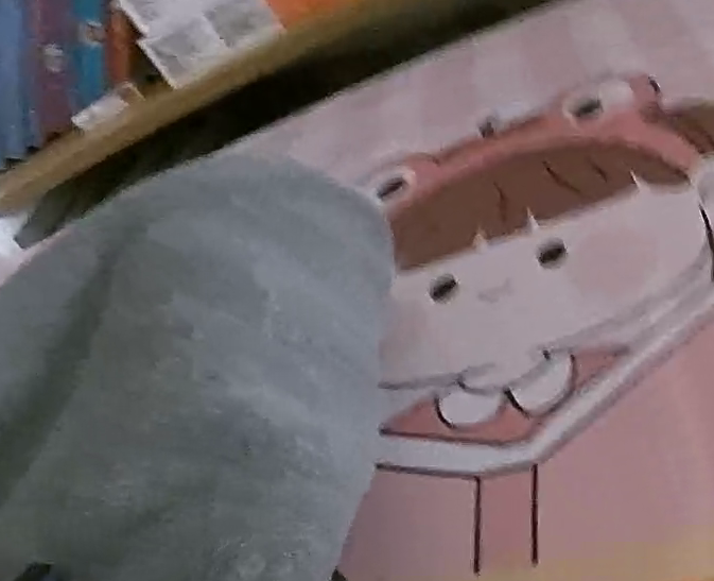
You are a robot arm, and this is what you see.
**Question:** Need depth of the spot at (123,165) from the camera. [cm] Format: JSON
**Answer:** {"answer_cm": 59.0}

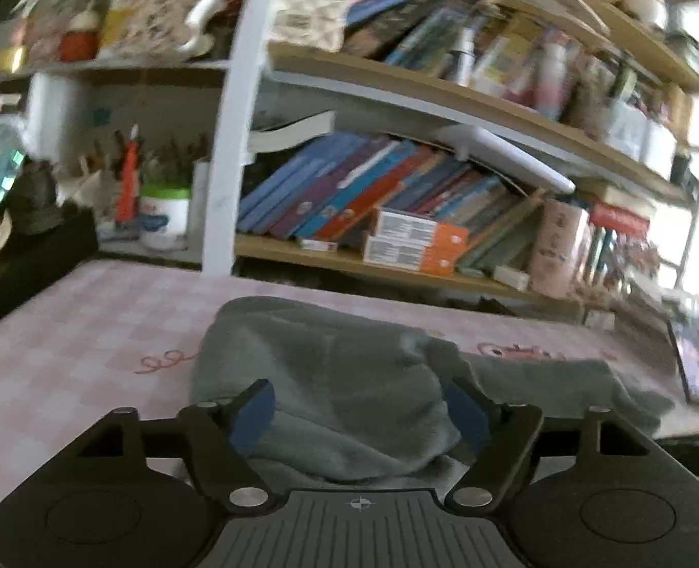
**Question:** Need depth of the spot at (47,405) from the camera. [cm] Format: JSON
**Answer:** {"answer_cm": 20.0}

